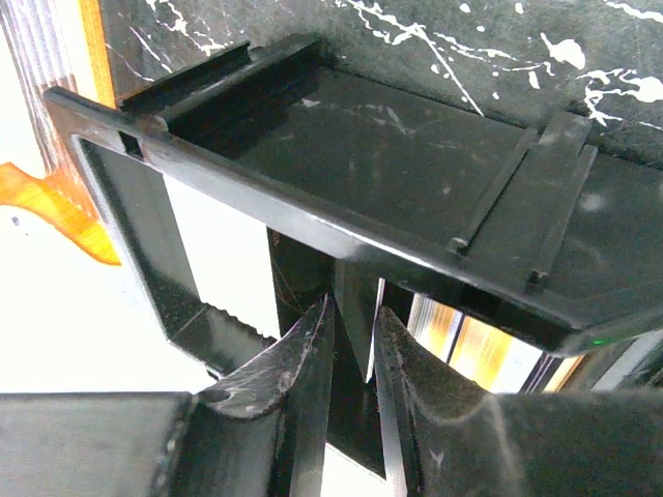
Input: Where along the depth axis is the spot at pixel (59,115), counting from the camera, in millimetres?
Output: It's roughly 121 millimetres from the lens.
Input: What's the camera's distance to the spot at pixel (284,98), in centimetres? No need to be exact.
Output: That's 14 centimetres.
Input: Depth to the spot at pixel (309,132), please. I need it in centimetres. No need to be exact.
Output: It's roughly 12 centimetres from the lens.
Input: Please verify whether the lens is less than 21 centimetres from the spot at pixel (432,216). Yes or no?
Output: Yes
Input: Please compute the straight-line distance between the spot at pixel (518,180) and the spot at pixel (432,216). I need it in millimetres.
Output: About 22 millimetres apart.
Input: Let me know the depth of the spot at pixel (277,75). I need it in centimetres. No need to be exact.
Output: I'd say 14 centimetres.
